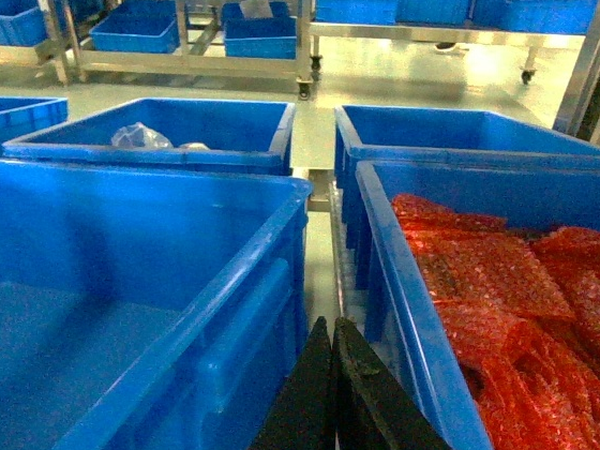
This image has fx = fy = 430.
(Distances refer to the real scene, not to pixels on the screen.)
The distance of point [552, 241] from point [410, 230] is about 14.1 cm.
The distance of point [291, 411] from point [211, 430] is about 16.2 cm.
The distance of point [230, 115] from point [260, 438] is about 93.5 cm.
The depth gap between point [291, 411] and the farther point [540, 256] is 37.8 cm.
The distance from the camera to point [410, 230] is 46.6 cm.
